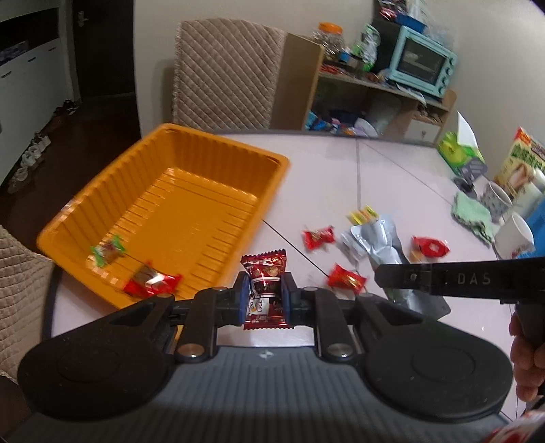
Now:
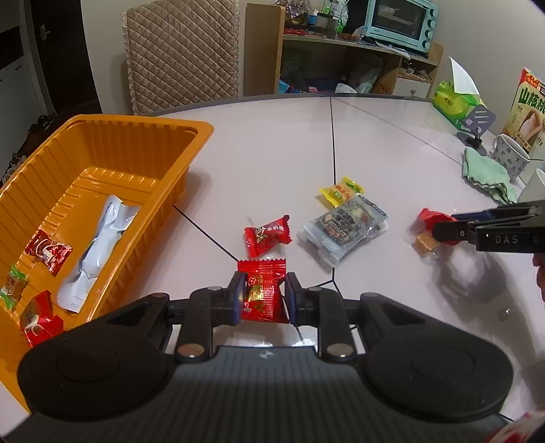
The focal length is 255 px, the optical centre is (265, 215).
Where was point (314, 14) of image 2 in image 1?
[346, 51]
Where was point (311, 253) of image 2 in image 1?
[344, 252]
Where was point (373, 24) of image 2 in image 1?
[397, 68]
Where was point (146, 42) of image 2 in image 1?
[195, 55]
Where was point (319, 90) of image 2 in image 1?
[341, 123]
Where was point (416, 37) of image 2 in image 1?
[434, 83]
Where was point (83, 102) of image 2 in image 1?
[111, 94]
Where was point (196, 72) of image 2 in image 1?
[236, 91]
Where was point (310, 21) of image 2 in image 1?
[342, 58]
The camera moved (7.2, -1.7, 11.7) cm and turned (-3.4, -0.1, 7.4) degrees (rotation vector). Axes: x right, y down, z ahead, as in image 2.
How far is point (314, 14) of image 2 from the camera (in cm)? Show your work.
Same point in image 1: (346, 51)
Lens distortion: too large to triangulate
Depth ≈ 90.9 cm
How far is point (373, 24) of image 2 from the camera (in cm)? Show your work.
Same point in image 1: (397, 68)
Lens distortion: too large to triangulate
Depth ≈ 77.8 cm
